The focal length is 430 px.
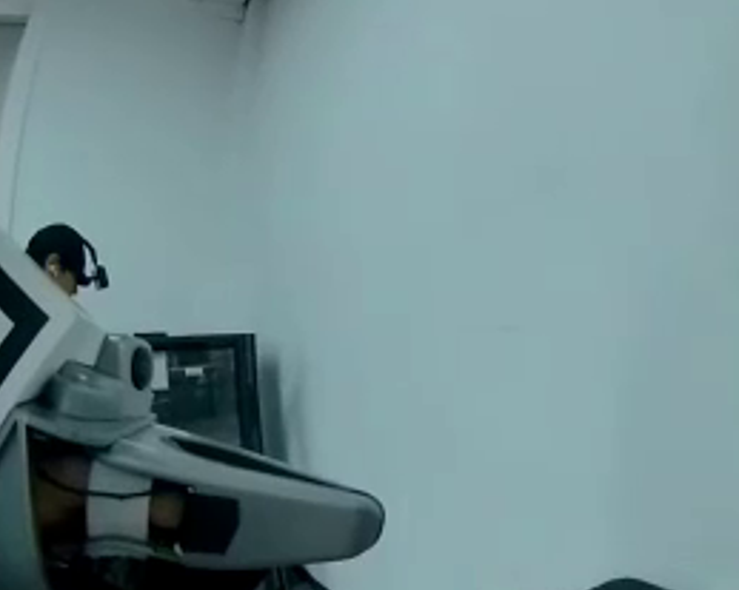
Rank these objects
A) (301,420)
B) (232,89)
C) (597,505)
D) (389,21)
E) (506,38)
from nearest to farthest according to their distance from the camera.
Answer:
(597,505) → (506,38) → (389,21) → (301,420) → (232,89)

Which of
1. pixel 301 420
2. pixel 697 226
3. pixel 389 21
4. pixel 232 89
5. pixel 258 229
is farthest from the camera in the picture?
pixel 232 89

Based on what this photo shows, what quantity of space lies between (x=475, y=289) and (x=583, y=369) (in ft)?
0.781

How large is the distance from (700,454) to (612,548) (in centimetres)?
19.5

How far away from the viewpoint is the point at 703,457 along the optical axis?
13.76 inches

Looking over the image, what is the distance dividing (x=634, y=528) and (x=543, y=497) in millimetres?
153

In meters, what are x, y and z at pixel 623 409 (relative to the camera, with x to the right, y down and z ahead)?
(0.301, 0.135, 0.447)

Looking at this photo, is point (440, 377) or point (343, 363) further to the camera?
point (343, 363)

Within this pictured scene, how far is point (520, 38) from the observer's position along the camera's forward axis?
64.2cm

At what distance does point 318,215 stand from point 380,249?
34.1 centimetres

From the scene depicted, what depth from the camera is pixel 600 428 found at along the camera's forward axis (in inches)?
18.66

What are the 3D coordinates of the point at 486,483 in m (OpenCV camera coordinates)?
(0.176, 0.308, 0.651)

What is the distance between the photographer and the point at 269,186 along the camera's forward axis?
62.55 inches

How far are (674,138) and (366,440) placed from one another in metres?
0.850

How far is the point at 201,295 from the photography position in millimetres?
1812

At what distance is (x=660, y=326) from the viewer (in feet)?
1.358

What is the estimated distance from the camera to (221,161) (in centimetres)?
190.3

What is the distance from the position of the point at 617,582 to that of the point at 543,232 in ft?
1.646

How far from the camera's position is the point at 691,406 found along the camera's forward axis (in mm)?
369

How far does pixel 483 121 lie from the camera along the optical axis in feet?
2.300

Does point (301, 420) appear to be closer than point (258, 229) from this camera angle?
Yes

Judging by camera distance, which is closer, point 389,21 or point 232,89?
point 389,21

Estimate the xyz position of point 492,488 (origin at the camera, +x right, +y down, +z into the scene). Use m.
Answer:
(0.183, 0.314, 0.639)
